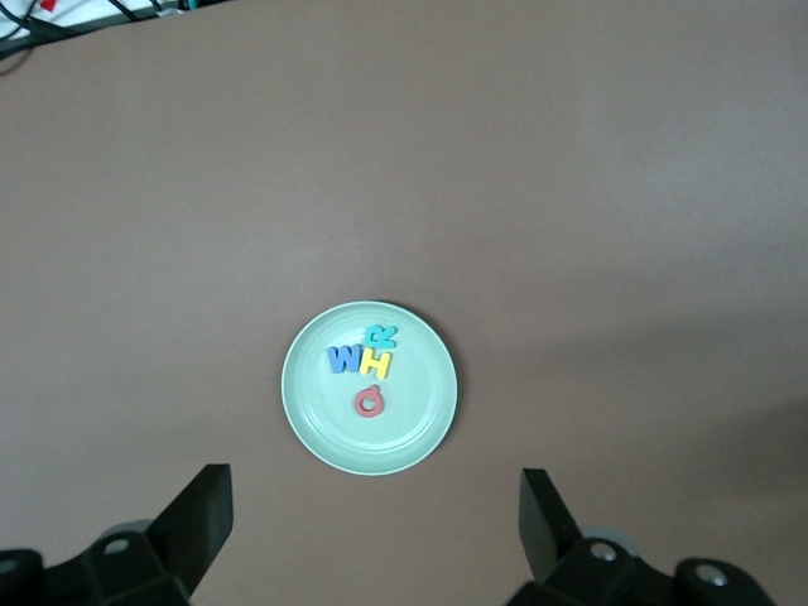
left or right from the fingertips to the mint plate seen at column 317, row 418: left
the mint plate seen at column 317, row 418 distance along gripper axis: 41 centimeters
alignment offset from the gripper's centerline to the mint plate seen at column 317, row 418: left by 10 centimeters, then down by 10 centimeters
